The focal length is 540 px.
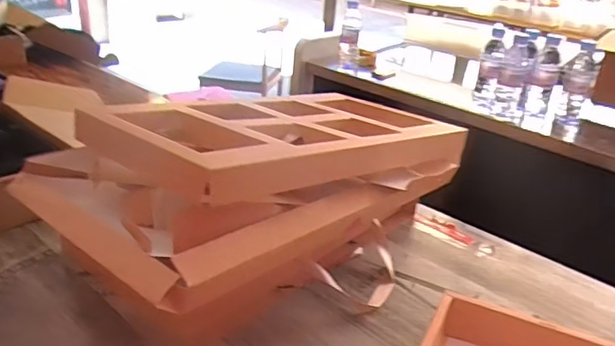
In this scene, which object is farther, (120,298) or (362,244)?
(362,244)

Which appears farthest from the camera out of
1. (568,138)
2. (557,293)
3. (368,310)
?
(568,138)

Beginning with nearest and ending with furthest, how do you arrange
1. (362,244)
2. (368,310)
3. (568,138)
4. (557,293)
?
(368,310) < (557,293) < (362,244) < (568,138)

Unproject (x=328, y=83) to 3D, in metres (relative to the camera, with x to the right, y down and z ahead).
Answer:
(0.063, -0.266, 1.631)

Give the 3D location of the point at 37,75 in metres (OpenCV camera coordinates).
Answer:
(-0.791, -0.286, 1.596)

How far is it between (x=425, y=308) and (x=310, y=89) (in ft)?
3.35

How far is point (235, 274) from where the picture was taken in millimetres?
492

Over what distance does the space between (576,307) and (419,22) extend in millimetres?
1272

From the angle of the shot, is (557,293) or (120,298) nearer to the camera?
(120,298)

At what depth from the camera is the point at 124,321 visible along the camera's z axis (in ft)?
2.26

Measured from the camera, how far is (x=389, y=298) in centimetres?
75.6

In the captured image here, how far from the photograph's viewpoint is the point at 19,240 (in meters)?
0.82

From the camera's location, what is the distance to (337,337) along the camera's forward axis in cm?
66.9

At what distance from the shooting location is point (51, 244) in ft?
2.71

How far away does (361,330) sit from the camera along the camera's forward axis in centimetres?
68.6

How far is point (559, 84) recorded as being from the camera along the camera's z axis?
1239mm

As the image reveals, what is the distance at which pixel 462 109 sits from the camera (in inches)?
53.23

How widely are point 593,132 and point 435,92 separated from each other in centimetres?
38.6

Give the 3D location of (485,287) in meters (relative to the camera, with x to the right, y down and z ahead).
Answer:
(0.261, 0.166, 0.797)

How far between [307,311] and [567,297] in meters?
0.39

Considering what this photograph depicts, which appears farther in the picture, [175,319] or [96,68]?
[96,68]

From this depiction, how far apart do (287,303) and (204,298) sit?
0.26 metres

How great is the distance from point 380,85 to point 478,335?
36.55 inches
